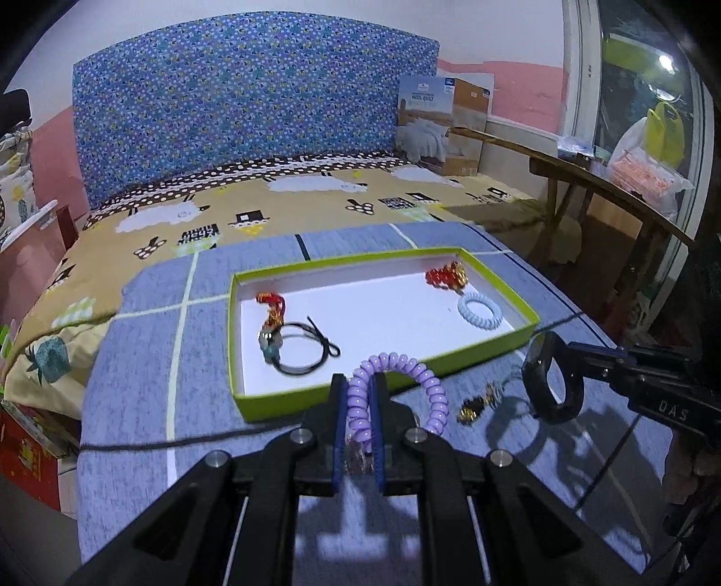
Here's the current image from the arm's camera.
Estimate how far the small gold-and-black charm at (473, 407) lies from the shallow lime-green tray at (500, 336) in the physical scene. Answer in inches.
2.7 inches
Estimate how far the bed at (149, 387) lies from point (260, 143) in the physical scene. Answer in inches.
50.5 inches
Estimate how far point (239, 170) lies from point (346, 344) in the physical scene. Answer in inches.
46.0 inches
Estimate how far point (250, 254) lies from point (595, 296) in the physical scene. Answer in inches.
52.3 inches
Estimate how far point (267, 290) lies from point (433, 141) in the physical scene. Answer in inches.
49.5 inches
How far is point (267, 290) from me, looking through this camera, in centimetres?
28.3 centimetres
